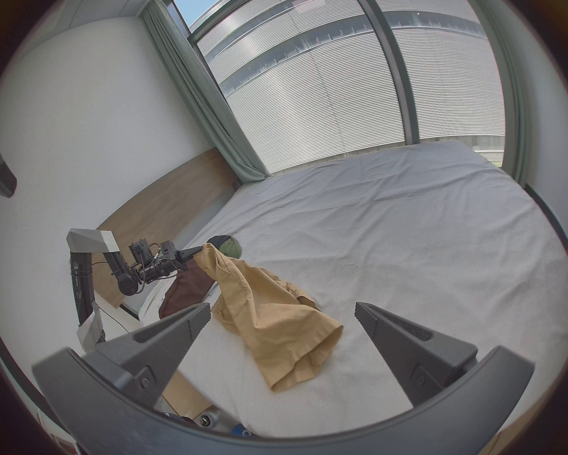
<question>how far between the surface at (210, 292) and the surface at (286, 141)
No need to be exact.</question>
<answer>It's about 127 cm.</answer>
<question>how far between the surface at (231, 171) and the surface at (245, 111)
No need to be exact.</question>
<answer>It's about 59 cm.</answer>
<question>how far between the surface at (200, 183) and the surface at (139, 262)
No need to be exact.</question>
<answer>It's about 102 cm.</answer>
